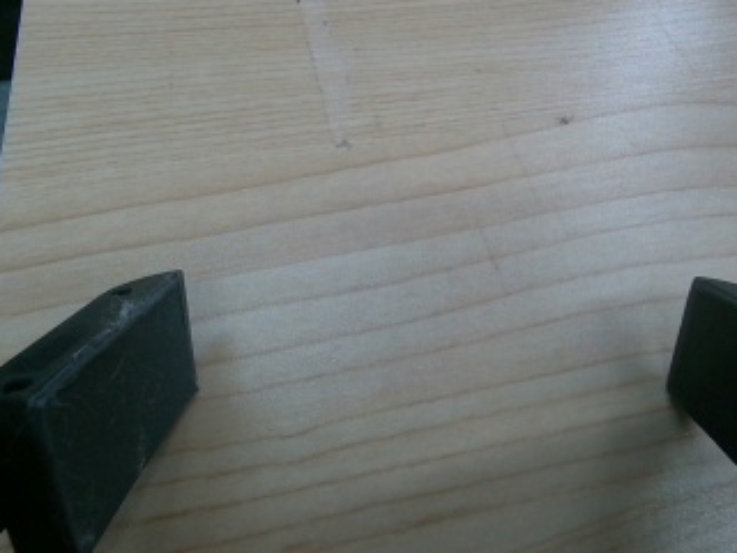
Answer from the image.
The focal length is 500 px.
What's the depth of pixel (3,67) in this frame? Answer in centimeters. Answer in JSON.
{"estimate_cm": 103.9}

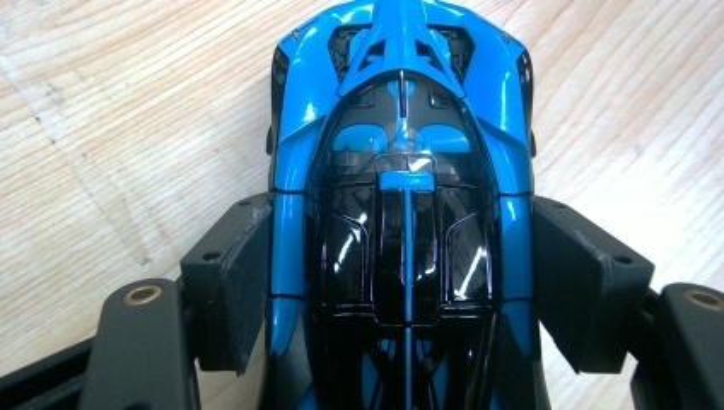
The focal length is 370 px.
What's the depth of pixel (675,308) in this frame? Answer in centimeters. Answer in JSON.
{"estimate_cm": 5.8}

